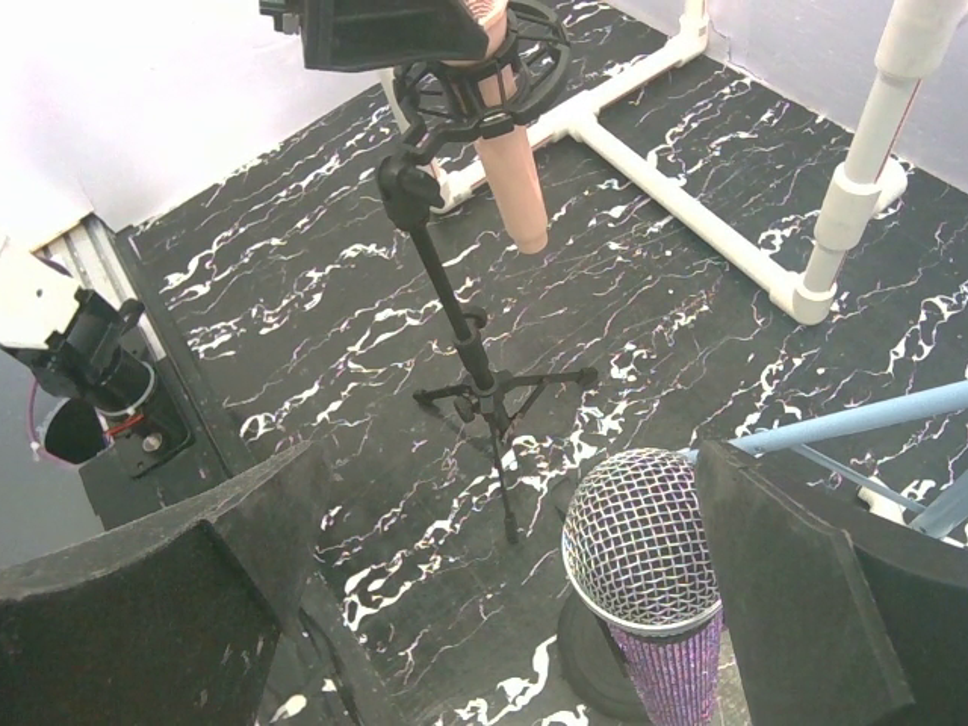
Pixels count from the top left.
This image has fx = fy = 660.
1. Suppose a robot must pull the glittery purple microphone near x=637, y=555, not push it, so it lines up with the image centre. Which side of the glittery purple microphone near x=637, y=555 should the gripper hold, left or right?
left
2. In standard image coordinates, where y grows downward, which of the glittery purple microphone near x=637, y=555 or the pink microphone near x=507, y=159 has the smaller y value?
the pink microphone
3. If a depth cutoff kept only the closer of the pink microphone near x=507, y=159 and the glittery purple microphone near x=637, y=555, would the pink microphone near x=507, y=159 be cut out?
yes
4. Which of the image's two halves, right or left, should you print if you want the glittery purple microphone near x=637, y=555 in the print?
right
